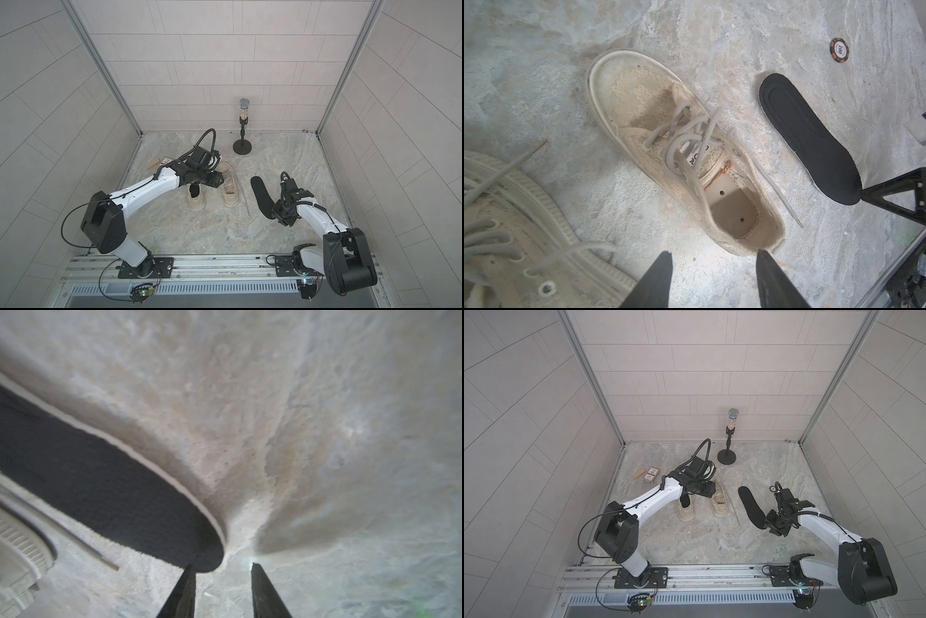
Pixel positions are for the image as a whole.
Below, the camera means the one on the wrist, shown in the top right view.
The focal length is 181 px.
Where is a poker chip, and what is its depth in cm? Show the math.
Location: (839, 53)
Endpoints: (839, 37), (839, 62)
Size in pixels = 62 − 37 = 25 px
Physical size ≈ 4.0 cm
Depth = focal length × physical size / size in pixels = 181 × 4.0 / 25 = 29.0 cm
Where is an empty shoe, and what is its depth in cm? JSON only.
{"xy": [682, 152], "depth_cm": 15.3}
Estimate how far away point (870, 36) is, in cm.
33.5
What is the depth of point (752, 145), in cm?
24.8
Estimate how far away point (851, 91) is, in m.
0.311
